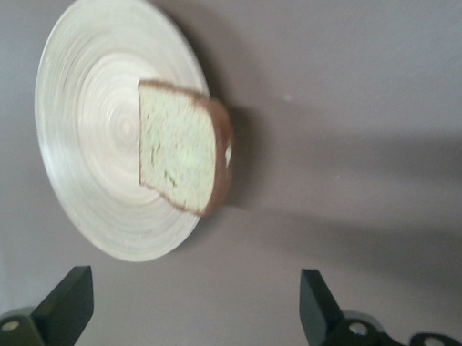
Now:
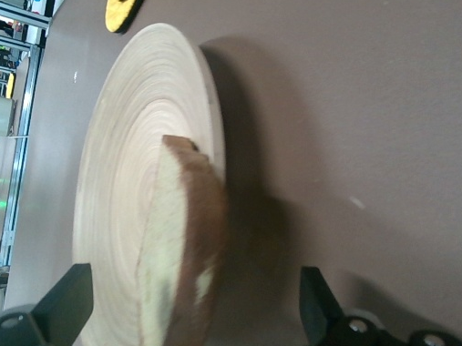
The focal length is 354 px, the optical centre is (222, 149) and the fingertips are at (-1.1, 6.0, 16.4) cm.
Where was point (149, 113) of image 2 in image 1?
[105, 64]
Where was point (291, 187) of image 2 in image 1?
[245, 98]
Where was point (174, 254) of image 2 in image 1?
[206, 145]
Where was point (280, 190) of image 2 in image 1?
[238, 102]
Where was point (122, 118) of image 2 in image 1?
[73, 73]
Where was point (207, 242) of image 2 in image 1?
[226, 133]
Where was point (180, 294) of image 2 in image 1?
[218, 163]
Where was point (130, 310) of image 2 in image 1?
[135, 212]
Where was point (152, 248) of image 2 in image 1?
[167, 155]
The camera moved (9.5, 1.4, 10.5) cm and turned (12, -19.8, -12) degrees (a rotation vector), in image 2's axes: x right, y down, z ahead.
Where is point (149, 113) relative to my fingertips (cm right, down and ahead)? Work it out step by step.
Same point in image 1: (105, 64)
Lens distortion: small
With the camera's turn undone = (105, 64) rotated by (-12, 19.8, 12) degrees = (243, 134)
Parallax in x = 243 - 149 = 94 px
Pixels from centre = 243 - 222 = 21 px
Depth = (focal length × move right - pixels from centre × move ahead) / parallax = (354 × 9.5 - 21 × 10.5) / 94 = (3363 - 220.5) / 94 = 3142.5 / 94 = 33.4 cm
Right of the camera = (x - centre x) × depth / focal length = (149 - 222) × 33.4 / 354 = -6.9 cm
Down from the camera = (y - centre y) × depth / focal length = (113 - 149) × 33.4 / 354 = -3.4 cm
Offset = (right, down, depth) - fingertips = (-6.9, -3.4, 33.4) - (-1.1, 6.0, 16.4) = (-5.8, -9.4, 17.0) cm
Between the fingers? no
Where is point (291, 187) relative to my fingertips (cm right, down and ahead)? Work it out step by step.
Same point in image 1: (245, 98)
Lens distortion: small
With the camera's turn undone = (245, 98) rotated by (-12, 19.8, 12) degrees = (378, 192)
Parallax in x = 378 - 291 = 87 px
Pixels from centre = 378 - 222 = 156 px
Depth = (focal length × move right - pixels from centre × move ahead) / parallax = (354 × 9.5 - 156 × 10.5) / 87 = (3363 - 1638) / 87 = 1725 / 87 = 19.8 cm
Right of the camera = (x - centre x) × depth / focal length = (291 - 222) × 19.8 / 354 = 3.9 cm
Down from the camera = (y - centre y) × depth / focal length = (187 - 149) × 19.8 / 354 = 2.1 cm
Offset = (right, down, depth) - fingertips = (3.9, 2.1, 19.8) - (-1.1, 6.0, 16.4) = (5.0, -3.9, 3.4) cm
Between the fingers? no
